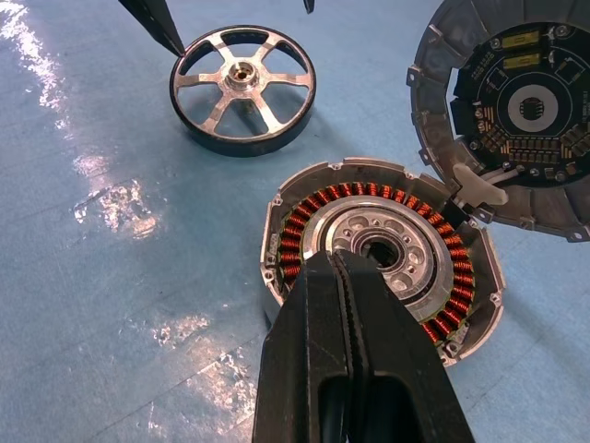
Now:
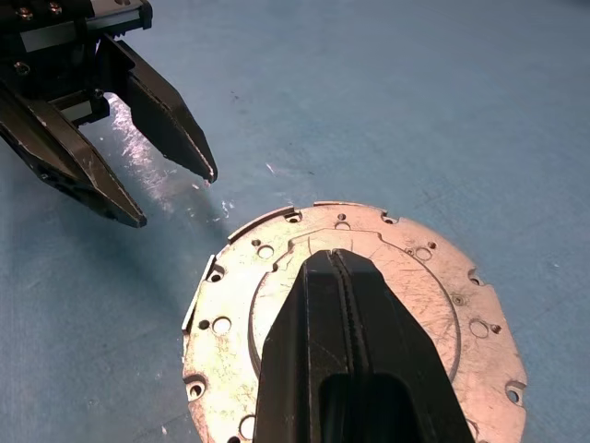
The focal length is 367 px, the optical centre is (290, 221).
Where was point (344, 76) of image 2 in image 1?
[328, 45]
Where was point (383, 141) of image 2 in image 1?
[373, 107]
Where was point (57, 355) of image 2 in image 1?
[116, 304]
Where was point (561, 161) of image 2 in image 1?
hidden
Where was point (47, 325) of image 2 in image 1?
[98, 278]
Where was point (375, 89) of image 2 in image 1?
[359, 58]
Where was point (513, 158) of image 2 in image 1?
hidden
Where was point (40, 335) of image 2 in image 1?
[94, 287]
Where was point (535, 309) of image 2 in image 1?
[508, 243]
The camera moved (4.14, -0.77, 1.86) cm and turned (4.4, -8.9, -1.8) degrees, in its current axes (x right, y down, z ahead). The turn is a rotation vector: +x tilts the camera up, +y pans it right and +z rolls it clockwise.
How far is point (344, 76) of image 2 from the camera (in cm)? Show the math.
Match in image 1: (328, 45)
Lens distortion: small
Corrected for the turn = (328, 45) rotated by (-4.4, 8.9, 1.8) degrees = (390, 76)
Shift in x = 390 - 344 = 46 px
Pixels from centre = 390 - 290 = 100 px
Depth = (focal length × move right - pixels from centre × move ahead) / shift = (367 × 4.14 - 100 × 1.86) / 46 = (1519.38 - 186) / 46 = 1333.38 / 46 = 29.0 cm
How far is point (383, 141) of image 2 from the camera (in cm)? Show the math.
Match in image 1: (373, 107)
Lens distortion: small
Corrected for the turn = (373, 107) rotated by (-4.4, 8.9, 1.8) degrees = (436, 136)
Shift in x = 436 - 383 = 53 px
Pixels from centre = 436 - 290 = 146 px
Depth = (focal length × move right - pixels from centre × move ahead) / shift = (367 × 4.14 - 146 × 1.86) / 53 = (1519.38 - 271.56) / 53 = 1247.82 / 53 = 23.5 cm
